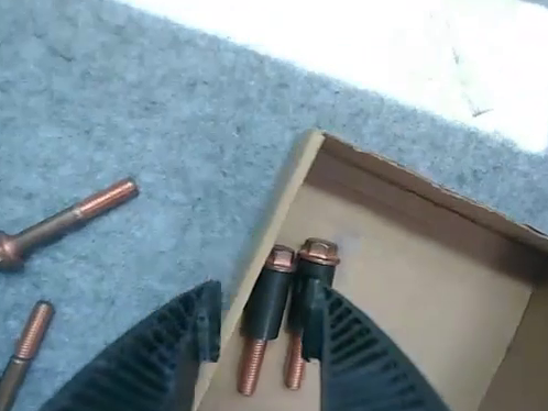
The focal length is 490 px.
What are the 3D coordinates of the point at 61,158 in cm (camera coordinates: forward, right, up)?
(23.6, -10.2, 2.2)

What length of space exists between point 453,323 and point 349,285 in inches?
2.32

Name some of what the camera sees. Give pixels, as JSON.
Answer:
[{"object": "cardboard box", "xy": [425, 196]}]

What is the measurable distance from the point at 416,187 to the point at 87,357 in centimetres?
18.0

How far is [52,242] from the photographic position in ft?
0.784

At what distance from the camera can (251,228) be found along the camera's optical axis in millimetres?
247

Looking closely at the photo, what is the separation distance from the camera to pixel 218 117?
24.2cm

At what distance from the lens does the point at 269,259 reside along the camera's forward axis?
0.231m

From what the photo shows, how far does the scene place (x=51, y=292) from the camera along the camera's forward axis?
24.1 cm

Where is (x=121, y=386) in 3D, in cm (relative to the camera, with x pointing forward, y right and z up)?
(9.0, -2.8, -3.3)

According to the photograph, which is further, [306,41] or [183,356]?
[306,41]

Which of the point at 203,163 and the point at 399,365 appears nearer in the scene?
the point at 399,365

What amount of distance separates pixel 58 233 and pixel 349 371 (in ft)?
0.599

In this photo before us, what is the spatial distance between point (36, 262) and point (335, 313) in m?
0.181

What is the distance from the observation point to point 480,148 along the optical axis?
25.5 cm

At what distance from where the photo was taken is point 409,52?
0.813 feet

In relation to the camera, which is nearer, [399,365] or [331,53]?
[399,365]

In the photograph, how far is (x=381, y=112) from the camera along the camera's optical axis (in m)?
0.249
